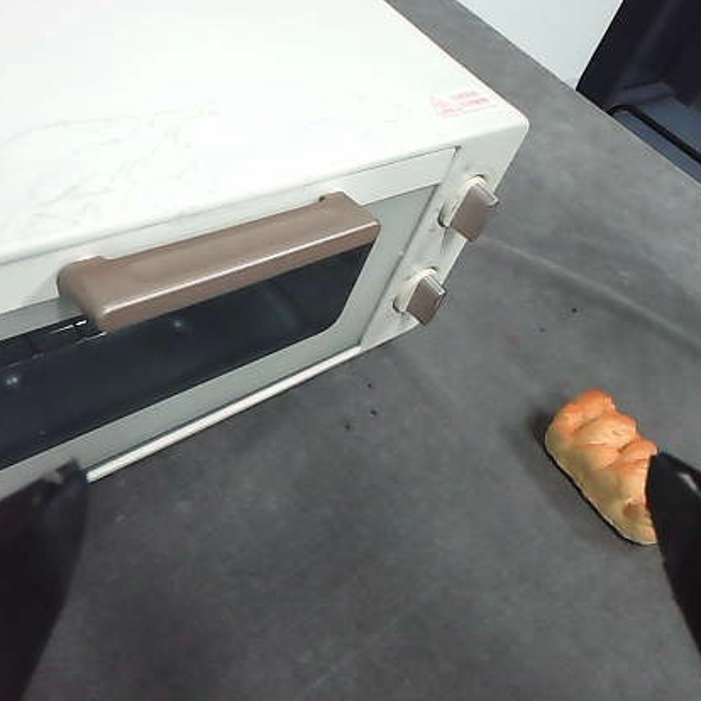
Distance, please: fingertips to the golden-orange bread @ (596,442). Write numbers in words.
forty-three centimetres
